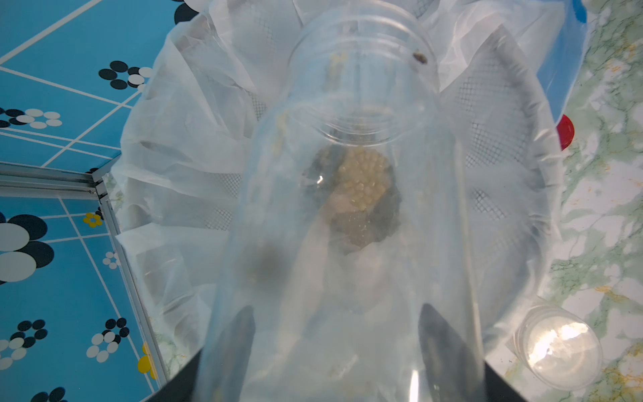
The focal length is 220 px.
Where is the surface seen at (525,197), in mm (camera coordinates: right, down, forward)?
(96, 4, 112)

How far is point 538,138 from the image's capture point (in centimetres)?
10.9

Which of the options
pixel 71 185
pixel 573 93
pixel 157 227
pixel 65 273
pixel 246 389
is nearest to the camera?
pixel 246 389

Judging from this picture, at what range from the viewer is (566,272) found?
0.337 metres

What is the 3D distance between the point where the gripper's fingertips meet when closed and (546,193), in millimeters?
113

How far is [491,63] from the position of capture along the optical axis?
0.122 m

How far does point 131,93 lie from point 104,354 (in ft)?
1.453

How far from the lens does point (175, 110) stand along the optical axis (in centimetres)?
15.2

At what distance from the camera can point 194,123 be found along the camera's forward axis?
0.160 meters

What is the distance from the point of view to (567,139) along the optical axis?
343 millimetres

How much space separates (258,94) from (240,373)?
0.163m

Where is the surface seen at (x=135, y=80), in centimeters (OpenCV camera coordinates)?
(-33.4, -17.2, 37.9)

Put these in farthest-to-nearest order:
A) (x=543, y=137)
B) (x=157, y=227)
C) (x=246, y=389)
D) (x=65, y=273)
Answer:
(x=65, y=273) > (x=157, y=227) > (x=543, y=137) > (x=246, y=389)

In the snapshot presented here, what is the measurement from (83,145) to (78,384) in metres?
0.391

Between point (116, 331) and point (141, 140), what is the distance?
50.5cm

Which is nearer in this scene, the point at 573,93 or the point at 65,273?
the point at 573,93

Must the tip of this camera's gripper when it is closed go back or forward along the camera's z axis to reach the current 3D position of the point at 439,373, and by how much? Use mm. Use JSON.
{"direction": "back", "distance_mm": 18}

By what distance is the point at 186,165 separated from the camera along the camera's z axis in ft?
0.530

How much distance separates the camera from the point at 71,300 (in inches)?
15.68

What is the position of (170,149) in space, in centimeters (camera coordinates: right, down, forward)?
(-11.1, -2.6, 15.5)

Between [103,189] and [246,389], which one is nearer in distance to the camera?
[246,389]

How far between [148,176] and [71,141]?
468 millimetres

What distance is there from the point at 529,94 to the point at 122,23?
1.526 feet

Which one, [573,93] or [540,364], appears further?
[573,93]

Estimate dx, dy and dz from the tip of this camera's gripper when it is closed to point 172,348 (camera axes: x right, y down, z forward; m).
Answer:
(-0.341, 0.270, 0.385)

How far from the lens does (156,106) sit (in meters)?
0.146

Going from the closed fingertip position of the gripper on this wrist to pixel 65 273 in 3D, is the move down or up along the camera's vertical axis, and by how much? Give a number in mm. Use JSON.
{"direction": "down", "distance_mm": 93}
